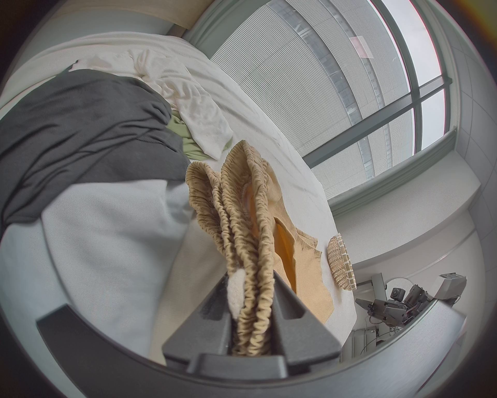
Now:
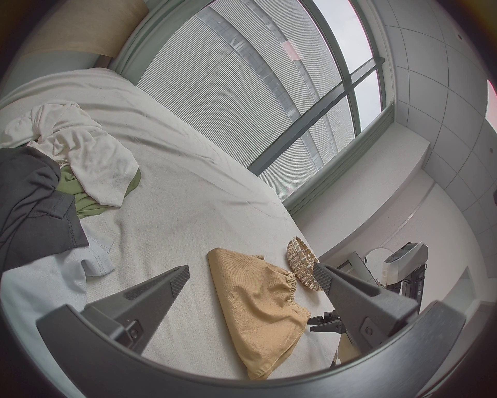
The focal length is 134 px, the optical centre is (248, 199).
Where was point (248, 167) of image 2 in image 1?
[303, 158]
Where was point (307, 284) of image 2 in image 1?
[338, 279]
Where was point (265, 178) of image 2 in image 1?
[315, 172]
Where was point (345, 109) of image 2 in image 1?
[409, 122]
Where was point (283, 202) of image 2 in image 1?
[328, 201]
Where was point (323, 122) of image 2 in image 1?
[383, 130]
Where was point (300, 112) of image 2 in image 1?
[362, 114]
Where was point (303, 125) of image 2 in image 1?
[364, 129]
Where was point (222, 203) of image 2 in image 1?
[287, 182]
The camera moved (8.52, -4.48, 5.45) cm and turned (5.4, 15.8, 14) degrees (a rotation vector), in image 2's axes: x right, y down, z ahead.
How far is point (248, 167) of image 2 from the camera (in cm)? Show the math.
Match in image 1: (303, 158)
Lens distortion: small
Corrected for the turn = (303, 158) rotated by (-5.4, -15.8, -14) degrees = (254, 167)
Disparity in x = 254 - 248 = 6 px, too small to triangulate
Depth by eye: about 149.0 cm
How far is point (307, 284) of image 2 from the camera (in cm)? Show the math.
Match in image 1: (338, 279)
Lens distortion: too large to triangulate
Depth by eye: about 43.6 cm
